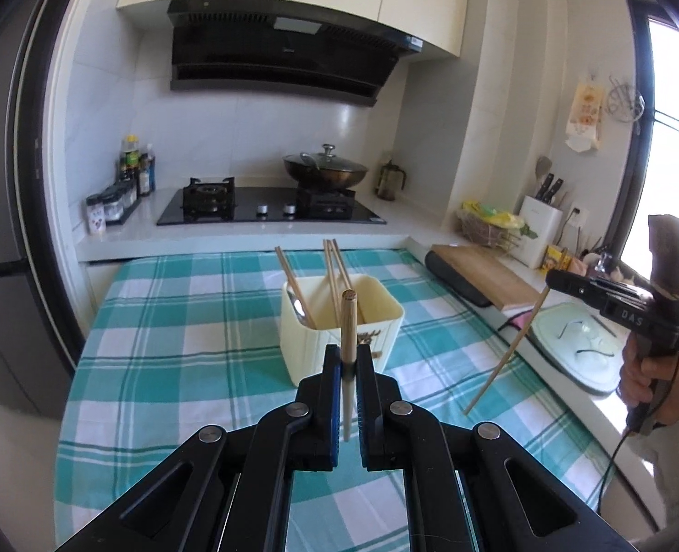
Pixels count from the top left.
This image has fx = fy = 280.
Operator: Checking: how far is the spot at (458, 118) from my camera right now (centimetres)? Tell me briefly.
Robot: Estimated at 89.0 centimetres.
Operator: Estimate the camera's range to the spot at (242, 411). Use centimetres. Answer in a sentence.
Robot: The spot at (242, 411) sits about 34.2 centimetres away.
Operator: What is the distance between the camera and the spot at (536, 101) (centimetres)? Tell me briefly.
Robot: Looks like 71.3 centimetres.
Operator: Which is nearer in depth, the spot at (380, 501) or the spot at (182, 337)? Tell me briefly.
Robot: The spot at (380, 501).
Operator: Estimate the distance between the camera and the spot at (402, 276). Use centimetres. Tell me briefly.
Robot: Approximately 76.3 centimetres.
Operator: Estimate how far from the lens the spot at (296, 192) is. Use centimetres. Answer in a sentence.
Robot: It's roughly 112.1 centimetres from the lens.
